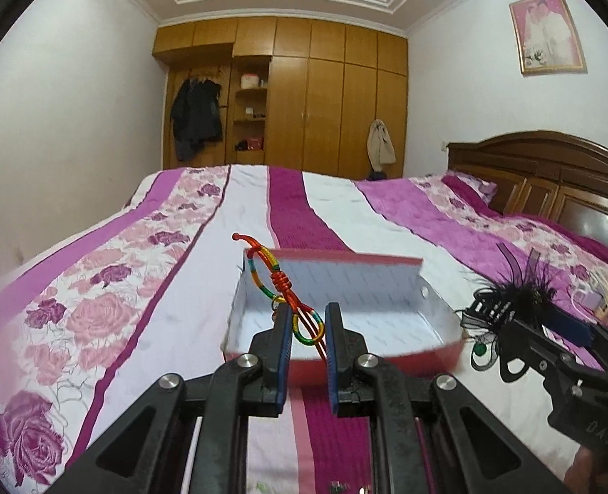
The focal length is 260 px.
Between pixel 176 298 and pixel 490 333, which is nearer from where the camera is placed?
pixel 490 333

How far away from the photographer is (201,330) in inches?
11.41

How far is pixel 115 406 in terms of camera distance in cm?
15.6

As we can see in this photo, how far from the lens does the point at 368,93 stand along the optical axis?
2367mm

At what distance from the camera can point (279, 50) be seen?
2.09 meters

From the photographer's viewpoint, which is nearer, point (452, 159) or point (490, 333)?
point (490, 333)

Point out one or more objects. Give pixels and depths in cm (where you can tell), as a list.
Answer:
- rainbow cord bracelet [288, 294]
- open red box [444, 352]: 22.8 cm

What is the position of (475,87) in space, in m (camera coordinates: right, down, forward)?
(1.375, -1.292, 1.417)

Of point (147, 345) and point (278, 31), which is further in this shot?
point (278, 31)

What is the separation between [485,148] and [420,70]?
140.2 centimetres

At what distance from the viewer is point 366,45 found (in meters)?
2.16

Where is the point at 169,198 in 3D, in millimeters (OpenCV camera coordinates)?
(-567, -205, 966)

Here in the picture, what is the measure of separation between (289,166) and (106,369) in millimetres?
2555

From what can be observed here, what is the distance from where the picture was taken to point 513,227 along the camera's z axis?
2.642 feet

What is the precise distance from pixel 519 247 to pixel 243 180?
1224 millimetres

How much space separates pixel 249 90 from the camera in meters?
2.46

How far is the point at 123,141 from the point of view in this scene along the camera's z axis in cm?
182.9

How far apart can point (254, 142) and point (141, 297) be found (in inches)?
103.15
